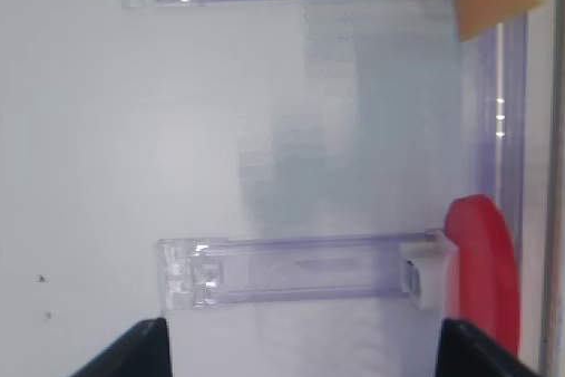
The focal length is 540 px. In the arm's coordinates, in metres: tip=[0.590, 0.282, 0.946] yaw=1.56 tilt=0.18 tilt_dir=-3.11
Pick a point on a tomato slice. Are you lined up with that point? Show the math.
Tomato slice: at (485, 272)
Where the gripper would land: (302, 208)
Error right in the picture ≈ 0.072 m
Error up in the picture ≈ -0.014 m
Picture right, in the arm's axes = (cos(yaw), sin(yaw)) = (cos(1.56), sin(1.56)) = (0.011, 1.000)
Picture up, in the arm's axes = (-sin(yaw), cos(yaw)) = (-1.000, 0.011)
Move = error right × picture right + error up × picture up = 0.072 × (0.011, 1.000) + (-0.014) × (-1.000, 0.011) = (0.015, 0.072) m
New position = tip + move = (0.590, 0.282) + (0.015, 0.072) = (0.605, 0.354) m
Length of the move = √(0.015² + 0.072²) = 0.074 m
Lined up (within 0.02 m)? 0.074 ≥ 0.02, so no
